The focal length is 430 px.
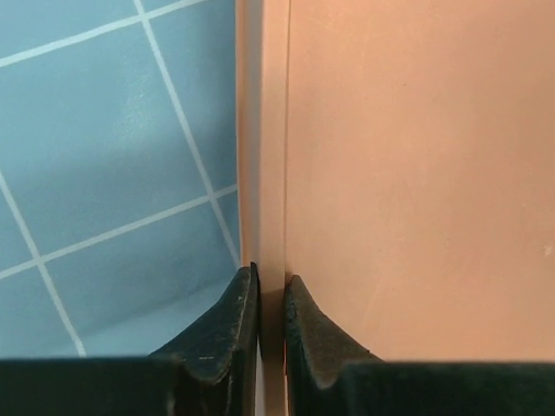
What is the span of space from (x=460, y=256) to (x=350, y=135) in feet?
0.23

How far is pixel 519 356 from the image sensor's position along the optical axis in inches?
7.45

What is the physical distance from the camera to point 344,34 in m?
0.15

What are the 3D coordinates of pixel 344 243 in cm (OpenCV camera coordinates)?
(2.6, 1.4, 16.5)

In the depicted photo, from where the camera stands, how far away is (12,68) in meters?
0.18

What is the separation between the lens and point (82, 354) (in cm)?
19.4

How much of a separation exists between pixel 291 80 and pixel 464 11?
2.80 inches

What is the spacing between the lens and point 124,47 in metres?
0.18

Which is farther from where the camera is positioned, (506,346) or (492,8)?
(506,346)

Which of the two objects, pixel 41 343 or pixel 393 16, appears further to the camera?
pixel 41 343

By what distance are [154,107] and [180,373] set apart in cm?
17.2

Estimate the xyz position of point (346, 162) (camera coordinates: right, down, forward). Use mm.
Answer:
(26, -17, 160)

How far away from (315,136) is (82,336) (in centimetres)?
13.9

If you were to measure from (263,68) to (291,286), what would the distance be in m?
0.07

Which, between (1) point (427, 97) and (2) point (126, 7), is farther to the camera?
(2) point (126, 7)

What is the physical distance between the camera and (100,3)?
18.1 cm

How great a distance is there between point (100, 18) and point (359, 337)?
17.1 cm

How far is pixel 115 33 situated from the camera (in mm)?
184

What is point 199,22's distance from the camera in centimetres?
18.9

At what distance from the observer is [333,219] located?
162 millimetres

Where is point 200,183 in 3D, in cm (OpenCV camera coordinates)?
(-3.5, -1.1, 19.6)
